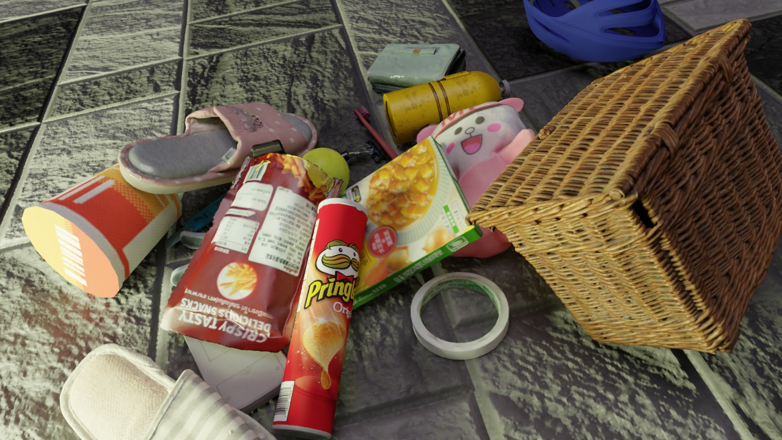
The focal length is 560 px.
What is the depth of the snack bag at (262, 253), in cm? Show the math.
Endpoints: (284, 153), (220, 344)
Actual size ≈ 20.7 cm
Apparent size = √((284 - 220)² + (344 - 153)²) = 201 px
Distance from the camera = focal length · actual size / apparent size = 560 · 20.7 / 201 = 57.7 cm
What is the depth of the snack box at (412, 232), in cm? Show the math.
Endpoints: (353, 307), (482, 233)
Actual size ≈ 15.4 cm
Apparent size = √((482 - 353)² + (307 - 233)²) = 149 px
Distance from the camera = focal length · actual size / apparent size = 560 · 15.4 / 149 = 57.9 cm
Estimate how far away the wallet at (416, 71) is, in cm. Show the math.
Endpoints: (367, 75), (464, 51)
Actual size ≈ 15.0 cm
Apparent size = √((464 - 367)² + (75 - 51)²) = 100 px
Distance from the camera = focal length · actual size / apparent size = 560 · 15.0 / 100 = 84.0 cm
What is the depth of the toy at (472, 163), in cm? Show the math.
Endpoints: (466, 108), (508, 248)
Actual size ≈ 16.6 cm
Apparent size = √((508 - 466)² + (248 - 108)²) = 146 px
Distance from the camera = focal length · actual size / apparent size = 560 · 16.6 / 146 = 63.7 cm
